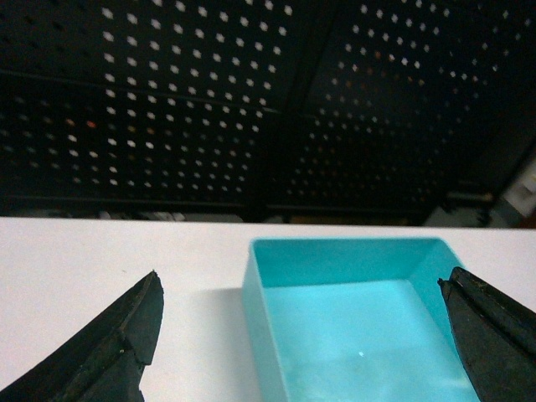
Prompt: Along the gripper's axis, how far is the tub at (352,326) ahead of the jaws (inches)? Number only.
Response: 10.1

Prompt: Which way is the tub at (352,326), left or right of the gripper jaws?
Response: right

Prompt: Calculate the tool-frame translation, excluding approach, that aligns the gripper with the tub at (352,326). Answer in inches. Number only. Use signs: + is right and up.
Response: 4.0, -12.7

